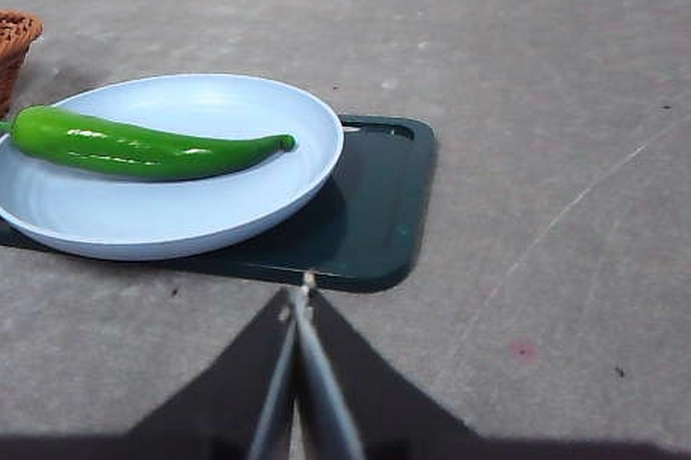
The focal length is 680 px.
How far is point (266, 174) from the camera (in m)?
0.398
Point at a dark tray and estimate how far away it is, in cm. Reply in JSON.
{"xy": [356, 236], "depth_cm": 34.7}
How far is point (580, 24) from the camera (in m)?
0.590
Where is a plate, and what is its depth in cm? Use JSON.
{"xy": [82, 213], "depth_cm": 37.0}
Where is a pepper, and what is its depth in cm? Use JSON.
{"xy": [55, 134], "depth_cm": 37.8}
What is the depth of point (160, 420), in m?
0.082
